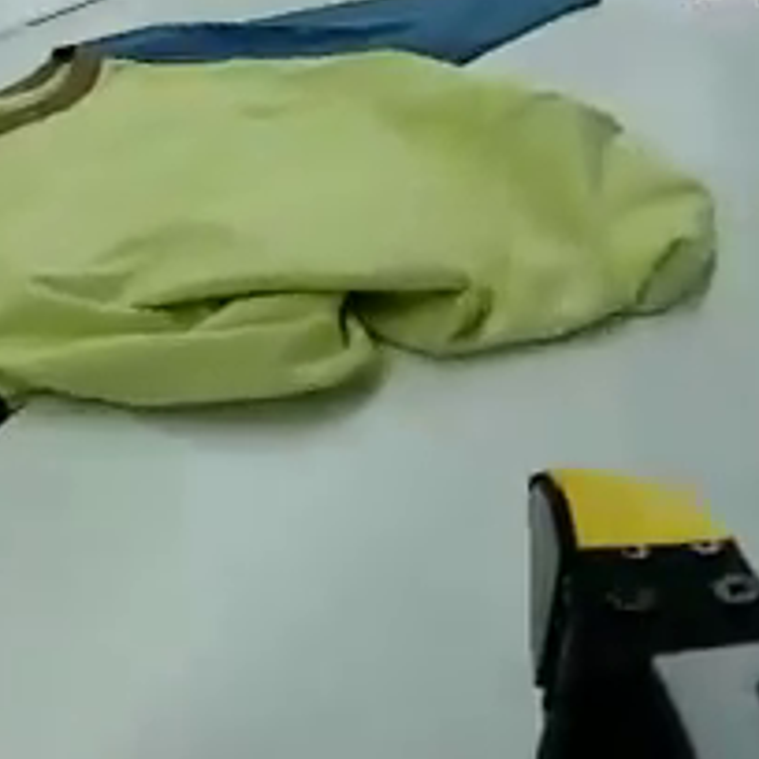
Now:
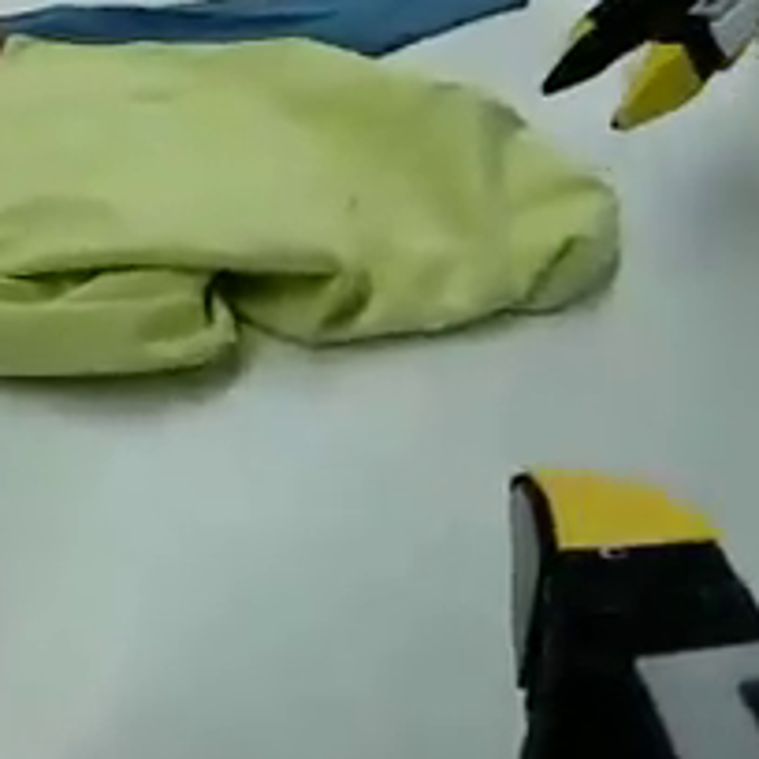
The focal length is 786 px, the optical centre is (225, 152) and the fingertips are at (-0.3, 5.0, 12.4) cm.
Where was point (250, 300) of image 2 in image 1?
[383, 318]
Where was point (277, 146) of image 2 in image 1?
[389, 162]
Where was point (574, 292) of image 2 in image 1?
[678, 292]
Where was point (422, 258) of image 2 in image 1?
[539, 269]
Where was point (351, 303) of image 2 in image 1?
[476, 316]
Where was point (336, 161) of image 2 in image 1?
[447, 174]
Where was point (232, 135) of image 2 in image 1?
[344, 152]
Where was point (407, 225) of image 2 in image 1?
[523, 236]
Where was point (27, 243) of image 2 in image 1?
[157, 272]
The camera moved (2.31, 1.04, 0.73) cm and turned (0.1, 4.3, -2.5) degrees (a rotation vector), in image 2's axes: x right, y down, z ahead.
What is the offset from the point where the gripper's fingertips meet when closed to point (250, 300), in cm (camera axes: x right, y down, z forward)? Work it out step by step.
Match in image 1: (383, 318)
Lens distortion: small
Without the rotation = (383, 318) rotated by (-0.1, -4.3, 2.5) degrees = (315, 323)
Disparity in x = 315 - 250 = 65 px
Pixels from centre = 315 - 225 = 90 px
Depth = (focal length * move right - pixels from centre * move ahead) / disparity = (786 * 2.31 - 90 * 0.73) / 65 = (1815.66 - 65.7) / 65 = 1749.96 / 65 = 26.9 cm
Right of the camera = (x - centre x) * depth / focal length = (250 - 225) * 26.9 / 786 = 0.9 cm
Down from the camera = (y - centre y) * depth / focal length = (300 - 152) * 26.9 / 786 = 5.1 cm
Offset = (right, down, depth) - fingertips = (0.9, 5.1, 26.9) - (-0.3, 5.0, 12.4) = (1.2, 0.1, 14.5) cm
Between the fingers? no
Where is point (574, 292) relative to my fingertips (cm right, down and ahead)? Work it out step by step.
Match in image 1: (678, 292)
Lens distortion: too large to triangulate
Depth ~ 29.0 cm
Right of the camera ~ 14.0 cm
Down from the camera ~ 5.6 cm
Offset = (right, down, depth) - fingertips = (14.0, 5.6, 29.0) - (-0.3, 5.0, 12.4) = (14.3, 0.6, 16.6) cm
Between the fingers? no
